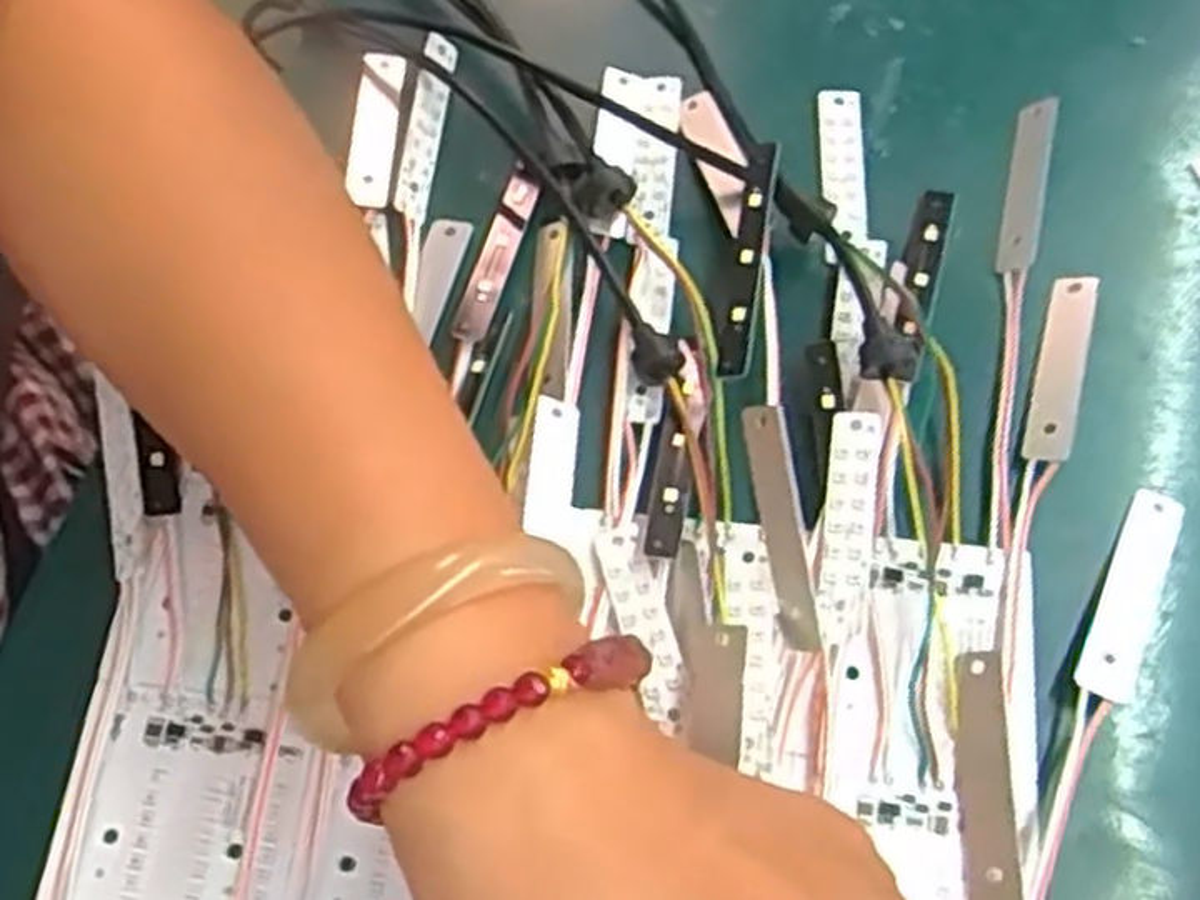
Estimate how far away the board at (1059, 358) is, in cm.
32.5
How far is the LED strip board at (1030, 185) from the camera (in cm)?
34.8
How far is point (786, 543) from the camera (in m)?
0.288
